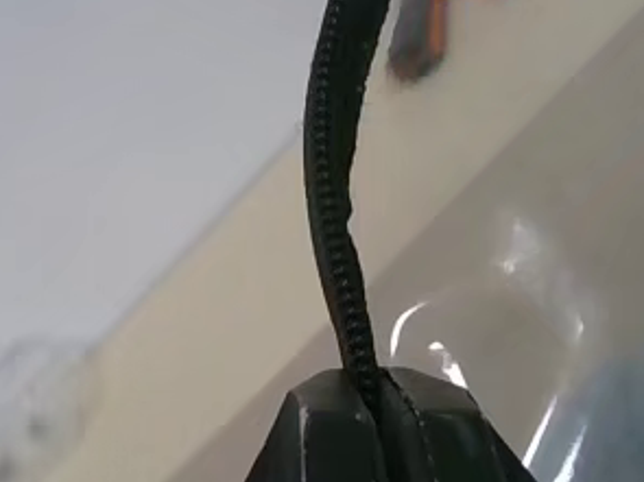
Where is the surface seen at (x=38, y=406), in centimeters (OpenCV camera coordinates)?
(-20.7, 12.1, 61.4)

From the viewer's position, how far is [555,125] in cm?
39.8

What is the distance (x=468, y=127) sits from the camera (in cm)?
45.6

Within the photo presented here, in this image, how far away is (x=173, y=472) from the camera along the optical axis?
1.485 ft

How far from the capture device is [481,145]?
435 millimetres

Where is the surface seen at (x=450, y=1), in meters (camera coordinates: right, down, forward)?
(0.081, -0.150, 0.561)

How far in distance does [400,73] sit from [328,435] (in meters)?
0.505

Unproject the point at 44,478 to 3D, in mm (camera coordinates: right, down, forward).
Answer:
(-190, 163, 571)

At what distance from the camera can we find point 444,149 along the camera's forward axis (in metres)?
0.459

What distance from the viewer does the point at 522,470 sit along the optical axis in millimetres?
74

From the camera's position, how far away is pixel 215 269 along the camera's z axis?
58.9 cm

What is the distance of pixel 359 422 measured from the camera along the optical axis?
0.253ft

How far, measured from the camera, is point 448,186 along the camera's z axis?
0.433 metres
